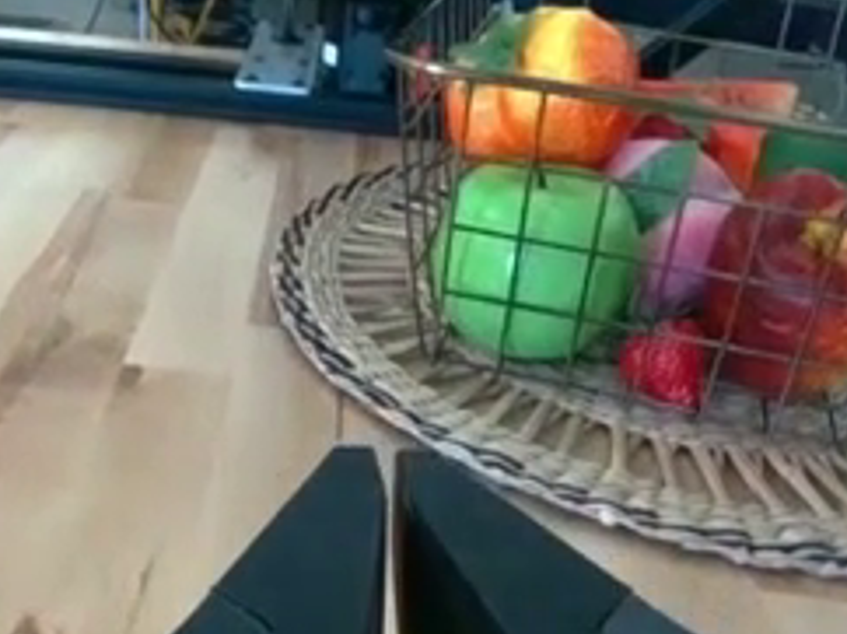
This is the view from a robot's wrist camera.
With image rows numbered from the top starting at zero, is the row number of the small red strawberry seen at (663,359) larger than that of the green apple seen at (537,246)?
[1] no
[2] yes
2
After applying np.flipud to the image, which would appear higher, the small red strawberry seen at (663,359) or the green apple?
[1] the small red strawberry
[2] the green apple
1
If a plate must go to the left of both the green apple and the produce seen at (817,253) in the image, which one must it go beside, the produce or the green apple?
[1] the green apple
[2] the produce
1
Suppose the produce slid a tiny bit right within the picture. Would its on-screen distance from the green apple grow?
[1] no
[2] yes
2
